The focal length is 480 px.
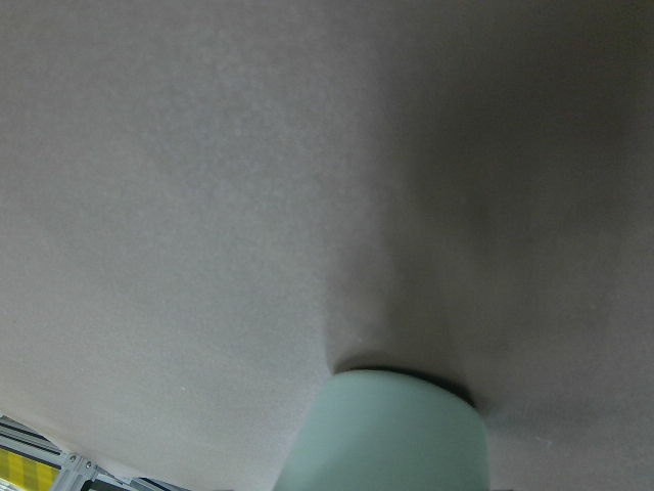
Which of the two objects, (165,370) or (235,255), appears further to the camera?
(165,370)

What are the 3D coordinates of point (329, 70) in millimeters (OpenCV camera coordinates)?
(0, -27, 73)

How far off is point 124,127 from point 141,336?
12.6cm

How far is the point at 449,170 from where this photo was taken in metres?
0.081

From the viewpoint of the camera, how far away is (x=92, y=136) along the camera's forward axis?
0.341 feet

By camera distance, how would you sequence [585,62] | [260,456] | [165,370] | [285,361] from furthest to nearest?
[260,456] → [165,370] → [285,361] → [585,62]

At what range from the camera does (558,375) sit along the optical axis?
12.2 centimetres

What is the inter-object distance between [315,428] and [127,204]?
0.284 ft

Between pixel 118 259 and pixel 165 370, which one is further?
pixel 165 370

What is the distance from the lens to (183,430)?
341mm

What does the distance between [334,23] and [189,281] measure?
10.0 cm

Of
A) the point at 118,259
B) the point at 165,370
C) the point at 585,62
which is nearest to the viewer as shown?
the point at 585,62

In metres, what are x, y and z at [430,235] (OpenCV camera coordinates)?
(0.021, -0.003, 0.095)

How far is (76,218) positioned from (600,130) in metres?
0.131

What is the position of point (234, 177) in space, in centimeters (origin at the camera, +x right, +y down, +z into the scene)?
(-2.0, -1.5, 10.0)

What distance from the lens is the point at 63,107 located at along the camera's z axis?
0.099 metres

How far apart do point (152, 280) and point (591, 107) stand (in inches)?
5.19

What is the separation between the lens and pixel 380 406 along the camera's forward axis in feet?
0.459

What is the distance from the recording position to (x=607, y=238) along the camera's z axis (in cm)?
8.2

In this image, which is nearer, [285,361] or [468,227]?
[468,227]

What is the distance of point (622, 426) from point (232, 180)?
12.6 centimetres

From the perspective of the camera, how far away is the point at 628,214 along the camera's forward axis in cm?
7.6

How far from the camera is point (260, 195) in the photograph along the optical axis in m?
0.102
